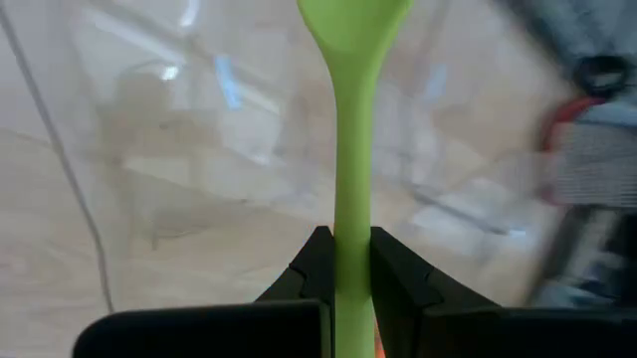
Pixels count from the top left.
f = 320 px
Weighing pixel <437, 99> against pixel <510, 157> for camera distance, the nearer is pixel <437, 99>.
In terms of distance to the camera, between pixel <154, 258> and pixel <538, 175> the larger belongs to pixel <538, 175>.
The range from the camera to pixel <608, 46> is 18.8 inches.
The camera's distance to pixel <167, 75> comes out to 8.8 inches.
The actual distance between pixel <154, 258> and pixel <167, 75> is close to 5.4 inches.
In the real scene, pixel <608, 46> and pixel <538, 175> are separated by 8.7 inches, point to point.
Pixel <266, 129> lies at roughly 10.4 inches from the camera.
The vector from pixel <510, 157> to pixel <266, 129> has a length of 13.5 inches.
